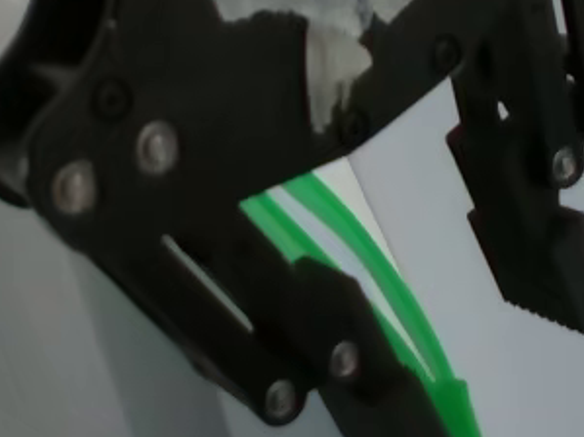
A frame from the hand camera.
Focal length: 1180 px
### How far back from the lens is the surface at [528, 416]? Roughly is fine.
0.47 m

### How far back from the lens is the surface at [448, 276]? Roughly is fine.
0.48 m

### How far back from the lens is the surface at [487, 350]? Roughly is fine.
0.48 m

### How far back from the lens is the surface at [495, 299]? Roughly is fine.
0.47 m

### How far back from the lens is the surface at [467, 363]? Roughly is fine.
0.48 m

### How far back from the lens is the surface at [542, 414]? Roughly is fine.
0.47 m

